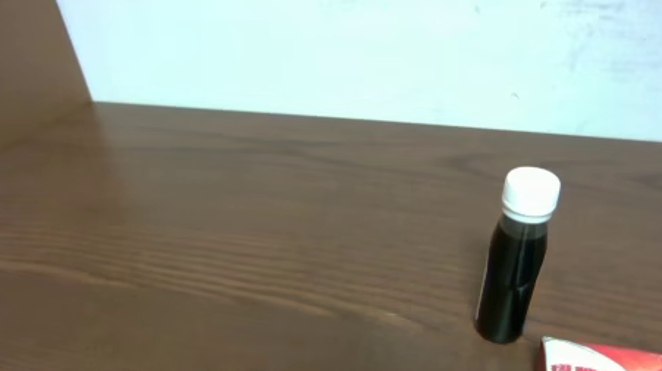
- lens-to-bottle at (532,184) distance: 0.25 meters
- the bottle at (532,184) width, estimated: 0.03 meters
